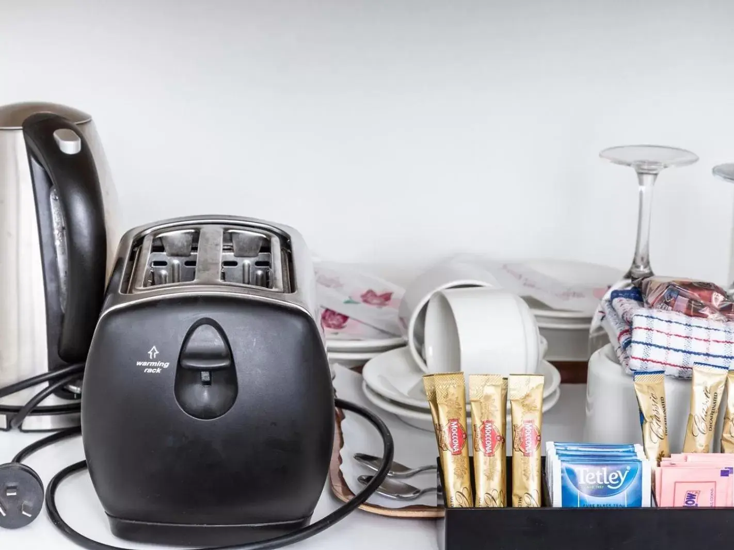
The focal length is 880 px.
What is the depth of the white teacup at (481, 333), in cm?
88.6
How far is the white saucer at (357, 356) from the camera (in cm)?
107.3
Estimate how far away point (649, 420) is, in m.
0.70
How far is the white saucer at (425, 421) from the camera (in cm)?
91.5
